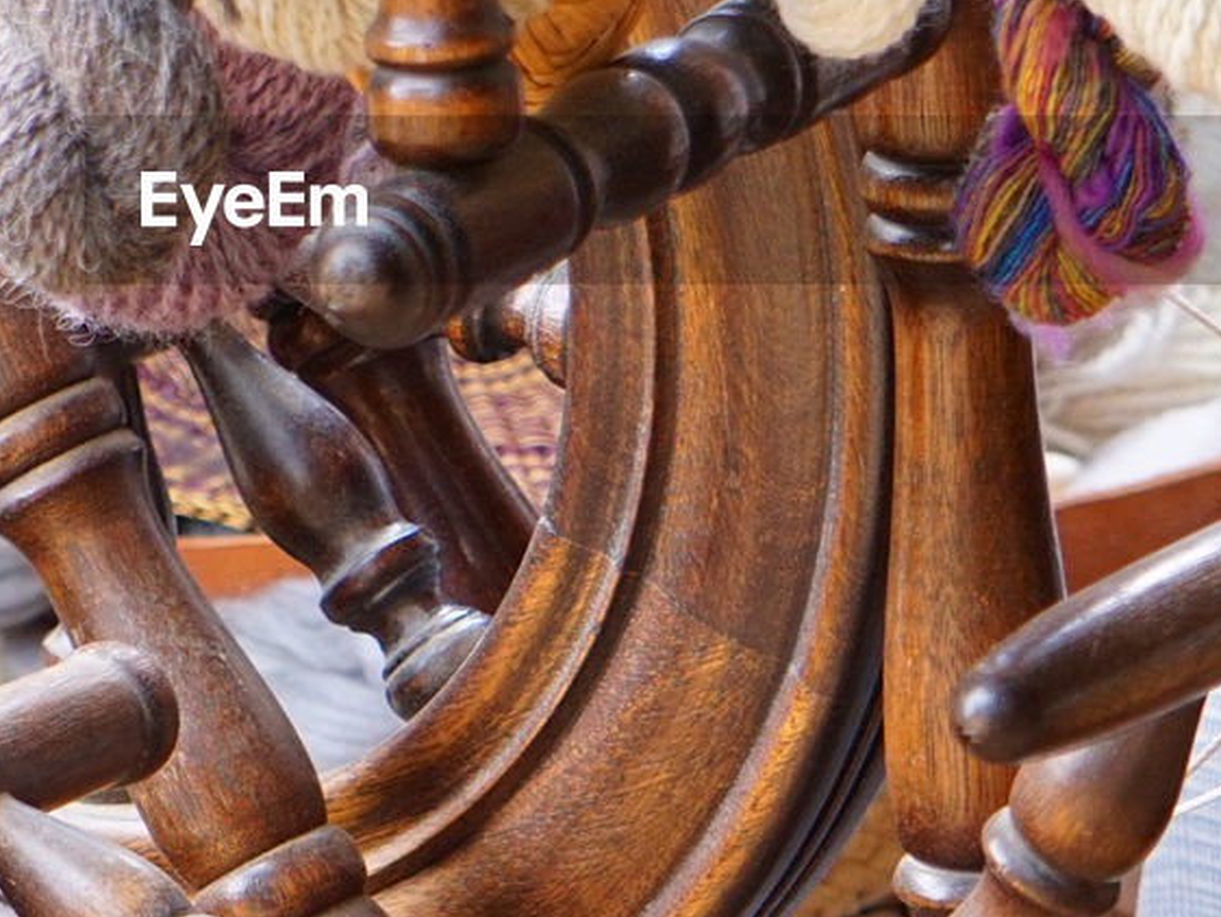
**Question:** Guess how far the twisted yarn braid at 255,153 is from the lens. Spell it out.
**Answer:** One hundred seven centimetres

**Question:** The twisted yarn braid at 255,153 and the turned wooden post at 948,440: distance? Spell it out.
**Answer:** Twenty-one centimetres

